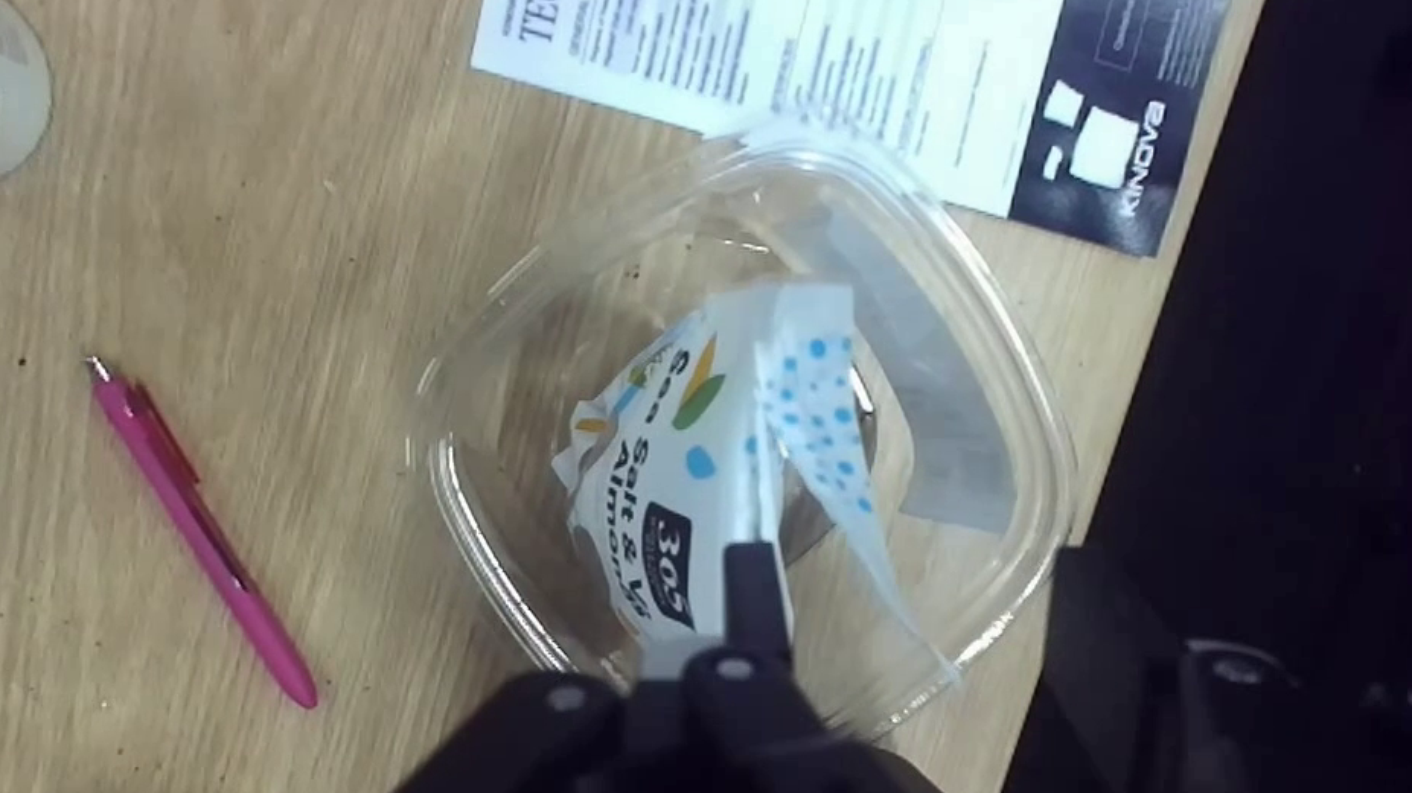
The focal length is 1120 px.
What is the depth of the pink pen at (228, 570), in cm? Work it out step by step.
True size ≈ 13.8 cm
Edge pixels: (95, 356), (313, 706)
Size in the image = √((313 - 95)² + (706 - 356)²) = 412 px
Distance = focal length × true size / size in the image = 1120 × 13.8 / 412 = 37.5 cm
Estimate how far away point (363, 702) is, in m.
0.409
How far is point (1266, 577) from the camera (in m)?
1.423
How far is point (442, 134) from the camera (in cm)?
37.7
